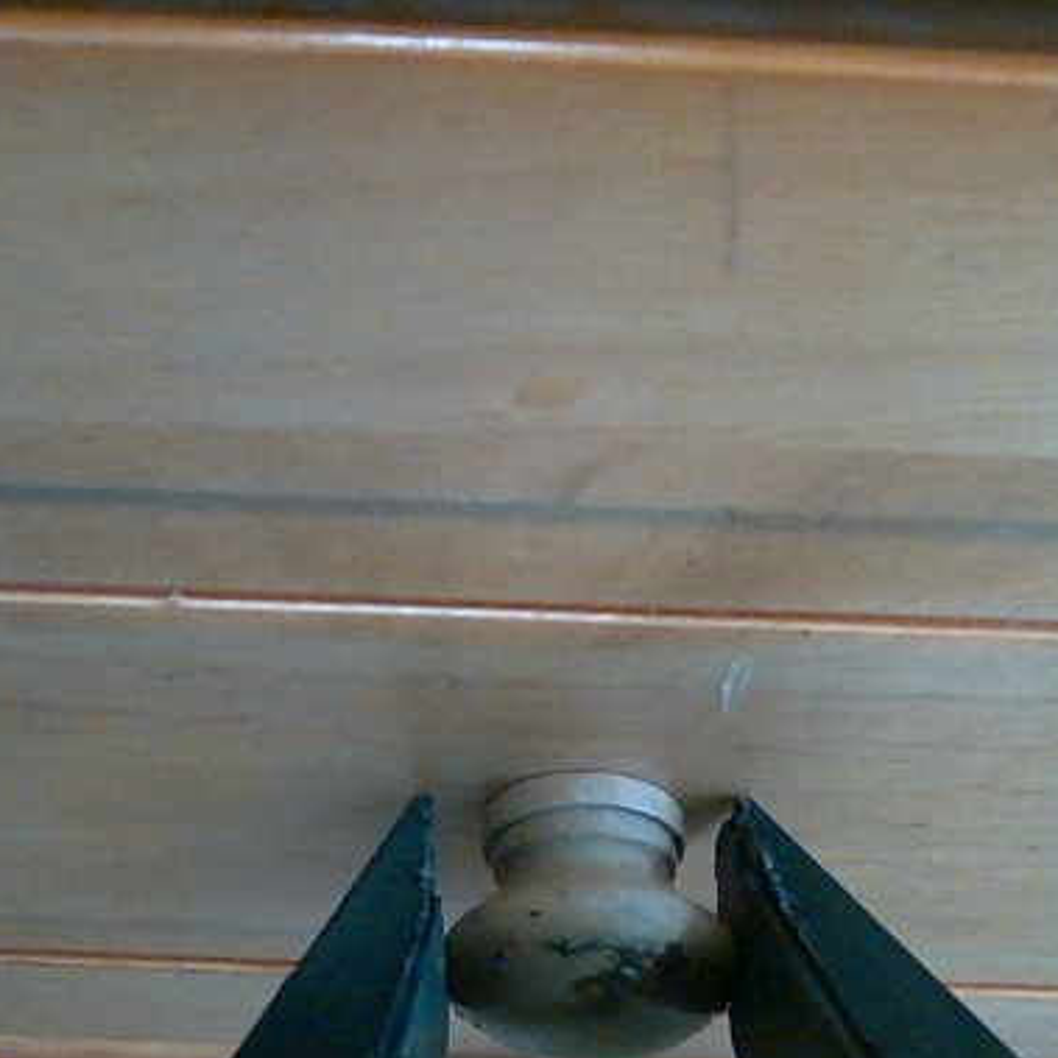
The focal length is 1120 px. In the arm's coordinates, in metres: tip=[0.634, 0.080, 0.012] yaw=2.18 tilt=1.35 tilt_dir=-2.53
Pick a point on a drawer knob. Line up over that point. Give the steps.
Drawer knob: at (590, 922)
Going straight down, the gripper lands at: (553, 817)
Gap right in the image ≈ 0.002 m
Gap up in the image ≈ -0.014 m
Image right, in the arm's axes = (cos(yaw), sin(yaw)) = (cos(2.18), sin(2.18)) = (-0.572, 0.820)
Image up, in the arm's axes = (-sin(yaw), cos(yaw)) = (-0.820, -0.572)
Move = gap right × image right + gap up × image up = 0.002 × (-0.572, 0.820) + (-0.014) × (-0.820, -0.572) = (0.010, 0.010) m
New position = tip + move = (0.634, 0.080) + (0.010, 0.010) = (0.644, 0.090) m
Distance to move = √(0.010² + 0.010²) = 0.014 m
Lined up already (within 0.02 m)? 0.014 < 0.02, so yes
